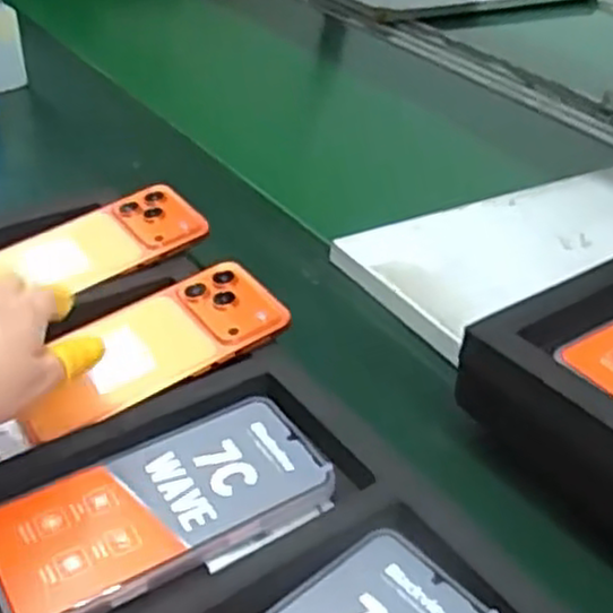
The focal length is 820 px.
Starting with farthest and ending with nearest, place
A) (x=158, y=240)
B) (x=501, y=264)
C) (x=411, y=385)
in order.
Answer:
(x=501, y=264), (x=158, y=240), (x=411, y=385)

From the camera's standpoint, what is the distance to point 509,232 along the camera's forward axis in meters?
0.653

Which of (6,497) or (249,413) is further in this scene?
(249,413)

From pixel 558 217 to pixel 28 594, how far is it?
501 millimetres

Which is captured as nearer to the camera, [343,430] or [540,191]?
[343,430]

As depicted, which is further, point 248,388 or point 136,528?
point 248,388

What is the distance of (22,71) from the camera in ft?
2.806

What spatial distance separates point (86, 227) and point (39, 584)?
28.8 cm

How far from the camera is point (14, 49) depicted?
843 millimetres

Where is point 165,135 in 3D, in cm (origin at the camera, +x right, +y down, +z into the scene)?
(-12.9, -15.7, 75.8)

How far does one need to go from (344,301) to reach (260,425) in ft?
0.545

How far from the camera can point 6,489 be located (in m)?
0.405

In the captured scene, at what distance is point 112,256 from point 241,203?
0.164 m

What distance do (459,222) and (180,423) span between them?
315mm

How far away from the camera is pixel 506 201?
27.31 inches

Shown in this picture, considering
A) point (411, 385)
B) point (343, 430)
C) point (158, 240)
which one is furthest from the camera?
point (158, 240)

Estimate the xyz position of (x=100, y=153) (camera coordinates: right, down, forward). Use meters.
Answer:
(-0.189, -0.140, 0.758)

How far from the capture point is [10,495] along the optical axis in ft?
1.323

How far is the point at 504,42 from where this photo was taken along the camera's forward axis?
130.9 centimetres

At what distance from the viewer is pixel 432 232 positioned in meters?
0.636

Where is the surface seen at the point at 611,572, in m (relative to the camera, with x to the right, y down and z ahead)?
(0.148, 0.130, 0.393)

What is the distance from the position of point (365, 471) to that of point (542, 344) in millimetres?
114

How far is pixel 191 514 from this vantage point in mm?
397
